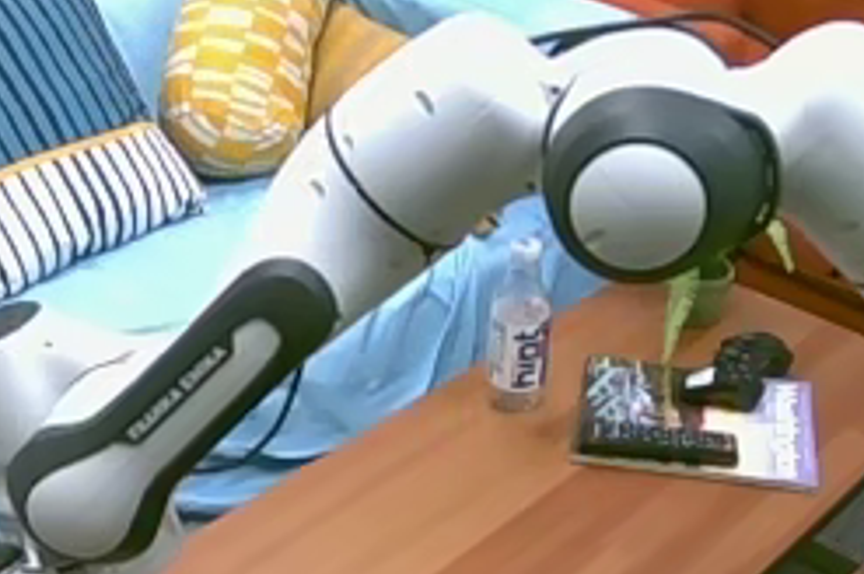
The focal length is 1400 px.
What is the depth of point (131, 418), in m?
0.83
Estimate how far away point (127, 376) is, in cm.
90.7
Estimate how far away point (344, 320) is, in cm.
82.0
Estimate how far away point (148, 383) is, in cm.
82.2
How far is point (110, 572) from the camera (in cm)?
104.7
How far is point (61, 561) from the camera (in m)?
0.98
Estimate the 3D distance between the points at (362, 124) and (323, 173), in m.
0.04
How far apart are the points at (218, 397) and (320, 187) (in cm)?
13.6
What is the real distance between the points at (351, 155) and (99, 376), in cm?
23.6
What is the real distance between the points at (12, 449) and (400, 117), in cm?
35.9
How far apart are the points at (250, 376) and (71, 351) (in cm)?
17.3
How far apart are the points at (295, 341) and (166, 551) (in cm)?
35.0
